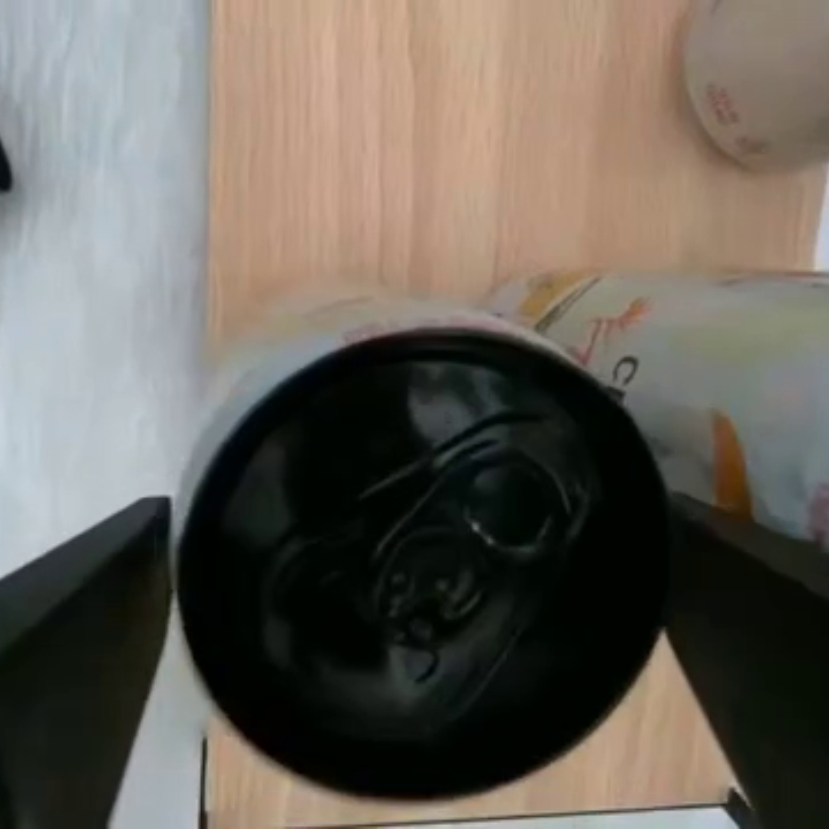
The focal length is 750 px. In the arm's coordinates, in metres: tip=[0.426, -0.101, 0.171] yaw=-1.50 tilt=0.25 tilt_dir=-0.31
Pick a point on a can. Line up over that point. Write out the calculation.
Can: at (422, 560)
Going straight down, the gripper lands at: (409, 541)
Error right in the image: about -0.002 m
Error up in the image: about 0.003 m
Image right, in the arm's axes = (cos(yaw), sin(yaw)) = (cos(-1.50), sin(-1.50)) = (0.071, -0.997)
Image up, in the arm's axes = (-sin(yaw), cos(yaw)) = (0.997, 0.071)
Move = error right * image right + error up * image up = -0.002 * (0.071, -0.997) + 0.003 * (0.997, 0.071) = (0.003, 0.002) m
New position = tip + move = (0.426, -0.101) + (0.003, 0.002) = (0.429, -0.099) m
Length of the move = sqrt(0.003^2 + 0.002^2) = 0.004 m
Already lined up (within 0.02 m)? 0.004 < 0.02, so yes
